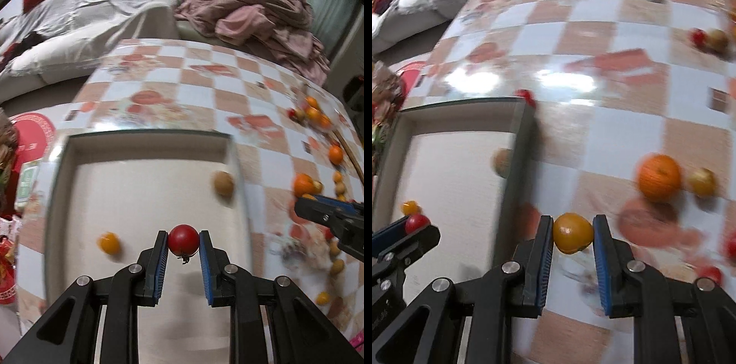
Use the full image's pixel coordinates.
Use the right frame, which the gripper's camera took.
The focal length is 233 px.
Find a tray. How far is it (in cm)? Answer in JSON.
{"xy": [524, 133], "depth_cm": 20.3}
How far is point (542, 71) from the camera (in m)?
0.245
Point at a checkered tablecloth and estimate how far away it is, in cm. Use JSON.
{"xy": [615, 65], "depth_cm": 22.4}
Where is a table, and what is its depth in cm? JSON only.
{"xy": [615, 118], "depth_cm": 20.7}
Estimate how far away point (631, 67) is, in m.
0.219
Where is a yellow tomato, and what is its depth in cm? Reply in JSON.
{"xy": [573, 233], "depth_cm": 11.3}
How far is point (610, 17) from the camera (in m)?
0.248
